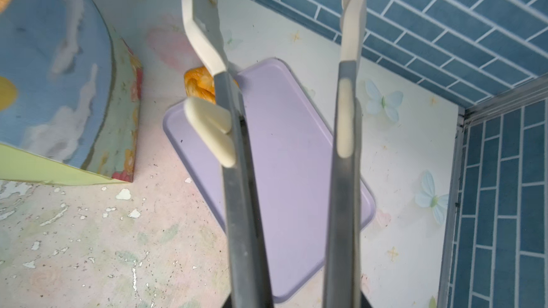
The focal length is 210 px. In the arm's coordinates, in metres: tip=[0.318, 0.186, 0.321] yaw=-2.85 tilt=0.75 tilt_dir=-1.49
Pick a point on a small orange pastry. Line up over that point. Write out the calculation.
Small orange pastry: pixel (198, 78)
Going straight down, the gripper lands at: (257, 230)
Error right in the image ~ -0.112 m
Error up in the image ~ 0.234 m
Image right, in the arm's axes = (cos(yaw), sin(yaw)) = (cos(-2.85), sin(-2.85)) = (-0.958, -0.287)
Image up, in the arm's axes = (-sin(yaw), cos(yaw)) = (0.287, -0.958)
Move = error right * image right + error up * image up = -0.112 * (-0.958, -0.287) + 0.234 * (0.287, -0.958) = (0.174, -0.192) m
New position = tip + move = (0.318, 0.186) + (0.174, -0.192) = (0.492, -0.006) m
Length of the move = sqrt(0.174**2 + (-0.192)**2) = 0.259 m
Already lined up (within 0.02 m)? 0.259 >= 0.02, so no
